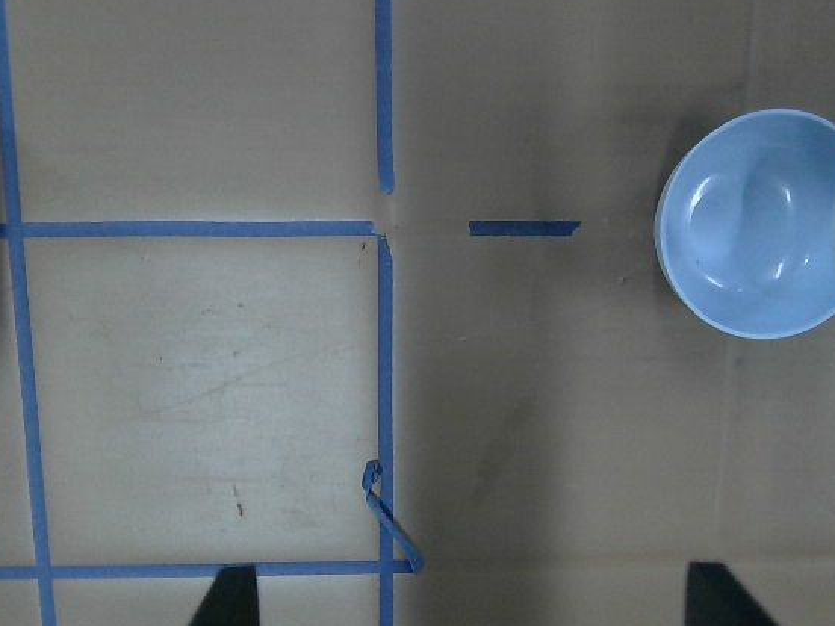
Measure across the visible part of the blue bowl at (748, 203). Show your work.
Real size: about 13.2 cm
Edges: (743, 335), (763, 111)
Size in the image = sqrt((763 - 743)^2 + (335 - 111)^2) = 225 px
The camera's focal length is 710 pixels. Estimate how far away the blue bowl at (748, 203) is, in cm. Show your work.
Distance from the camera = focal length * real size / size in the image = 710 * 13.2 / 225 = 41.7 cm
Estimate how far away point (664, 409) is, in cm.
48.1
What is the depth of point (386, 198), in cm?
44.5
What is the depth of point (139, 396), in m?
0.461
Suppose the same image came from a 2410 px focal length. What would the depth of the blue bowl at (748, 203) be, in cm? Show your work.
Distance from the camera = focal length * real size / size in the image = 2410 * 13.2 / 225 = 141.4 cm
